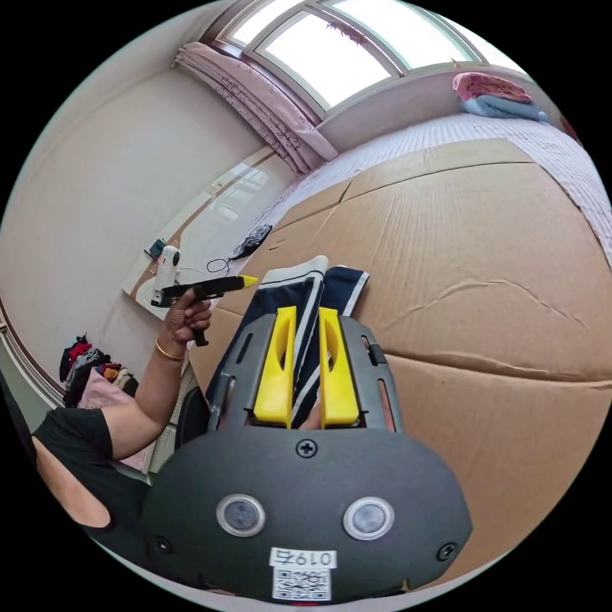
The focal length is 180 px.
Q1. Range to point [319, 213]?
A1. The depth is 0.667 m.

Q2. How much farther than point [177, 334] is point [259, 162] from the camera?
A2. My estimate is 1.223 m.

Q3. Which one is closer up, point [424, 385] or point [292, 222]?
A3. Should be point [424, 385].

